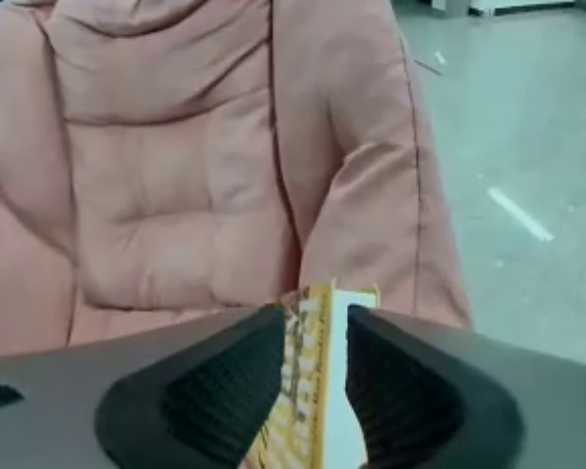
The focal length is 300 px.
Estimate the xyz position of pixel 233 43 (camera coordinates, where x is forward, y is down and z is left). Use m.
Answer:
(0.343, -0.245, 0.083)

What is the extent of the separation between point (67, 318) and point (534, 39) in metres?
3.396

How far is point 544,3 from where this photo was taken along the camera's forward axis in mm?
2288

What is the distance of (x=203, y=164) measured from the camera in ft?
1.351

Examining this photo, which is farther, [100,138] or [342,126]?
[100,138]

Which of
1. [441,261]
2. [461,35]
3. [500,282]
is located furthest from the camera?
[461,35]

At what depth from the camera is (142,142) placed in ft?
1.371

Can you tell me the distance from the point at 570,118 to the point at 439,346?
1953 millimetres

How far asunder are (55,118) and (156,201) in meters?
0.210

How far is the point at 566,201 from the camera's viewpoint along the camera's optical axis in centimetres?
93.6

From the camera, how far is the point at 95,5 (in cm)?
31.6

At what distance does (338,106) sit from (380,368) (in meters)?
0.233

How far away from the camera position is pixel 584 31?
1.874 m

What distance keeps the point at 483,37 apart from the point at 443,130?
1606 millimetres

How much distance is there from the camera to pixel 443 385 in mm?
68

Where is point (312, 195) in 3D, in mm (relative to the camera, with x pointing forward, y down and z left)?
(344, -44, -22)

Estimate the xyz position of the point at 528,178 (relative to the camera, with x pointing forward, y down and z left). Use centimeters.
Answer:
(104.4, -18.4, -97.2)

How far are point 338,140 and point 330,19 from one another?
0.126m

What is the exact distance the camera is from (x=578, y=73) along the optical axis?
144.4 cm

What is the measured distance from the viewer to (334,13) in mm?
248

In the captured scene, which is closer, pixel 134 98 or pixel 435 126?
pixel 134 98

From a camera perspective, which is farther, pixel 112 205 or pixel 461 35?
pixel 461 35

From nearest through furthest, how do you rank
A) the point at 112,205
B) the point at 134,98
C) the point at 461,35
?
the point at 134,98
the point at 112,205
the point at 461,35
